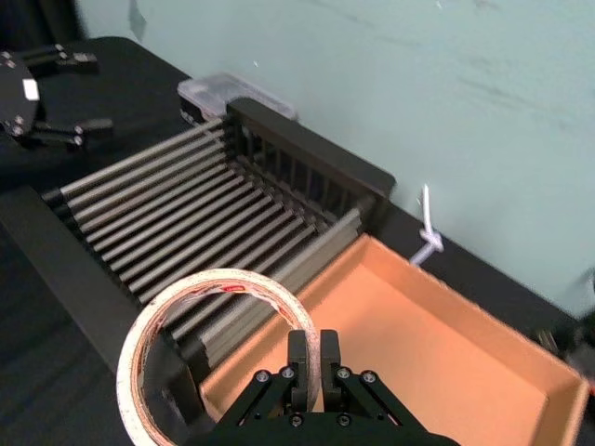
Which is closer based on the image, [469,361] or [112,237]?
[469,361]

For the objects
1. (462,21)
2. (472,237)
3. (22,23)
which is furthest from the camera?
(22,23)

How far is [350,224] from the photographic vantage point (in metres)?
0.315

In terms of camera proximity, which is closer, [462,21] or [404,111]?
[462,21]

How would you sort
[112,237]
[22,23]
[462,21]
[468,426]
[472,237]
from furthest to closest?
[22,23] → [472,237] → [112,237] → [462,21] → [468,426]

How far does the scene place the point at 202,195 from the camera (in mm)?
419

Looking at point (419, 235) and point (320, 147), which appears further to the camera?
point (419, 235)

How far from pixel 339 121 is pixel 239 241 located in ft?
0.647

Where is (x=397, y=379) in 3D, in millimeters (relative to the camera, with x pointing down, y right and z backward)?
(122, 78, -293)

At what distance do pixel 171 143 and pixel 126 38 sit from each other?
0.539m

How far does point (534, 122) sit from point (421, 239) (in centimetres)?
15.6

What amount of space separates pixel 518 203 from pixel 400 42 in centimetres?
19.0

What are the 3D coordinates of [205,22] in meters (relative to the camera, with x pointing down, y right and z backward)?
(-0.311, -0.142, -0.548)

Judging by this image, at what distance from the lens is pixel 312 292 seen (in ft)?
0.992

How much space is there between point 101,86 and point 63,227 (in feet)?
1.419

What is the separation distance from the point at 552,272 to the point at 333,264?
0.221 metres

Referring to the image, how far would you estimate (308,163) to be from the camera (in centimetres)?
36.3

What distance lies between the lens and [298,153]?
36.3 centimetres

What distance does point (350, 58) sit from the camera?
1.297ft

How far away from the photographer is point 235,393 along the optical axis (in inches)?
10.91

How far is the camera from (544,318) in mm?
343

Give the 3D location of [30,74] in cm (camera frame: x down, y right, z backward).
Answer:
(-13.3, -23.2, -31.3)

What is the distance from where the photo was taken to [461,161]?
1.191 ft
